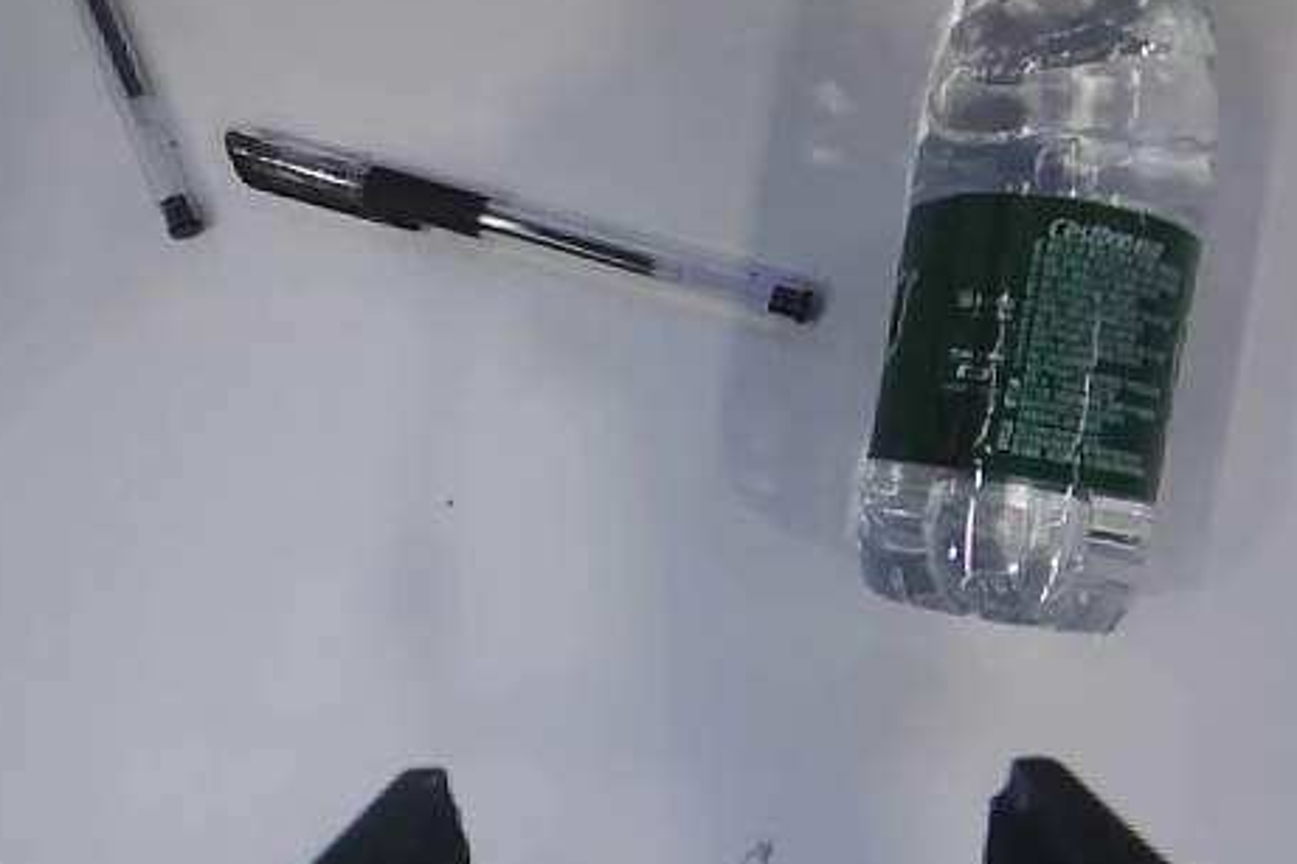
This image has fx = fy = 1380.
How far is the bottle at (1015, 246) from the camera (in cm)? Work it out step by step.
True size ~ 5.8 cm
Opposite edges: (909, 228), (1198, 278)
Size in pixels = sqrt((1198 - 909)**2 + (278 - 228)**2) = 293 px
Distance = focal length * true size / size in pixels = 1380 * 5.8 / 293 = 27.3 cm
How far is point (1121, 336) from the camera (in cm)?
26.5
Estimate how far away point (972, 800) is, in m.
0.33
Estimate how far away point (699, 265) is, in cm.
33.3
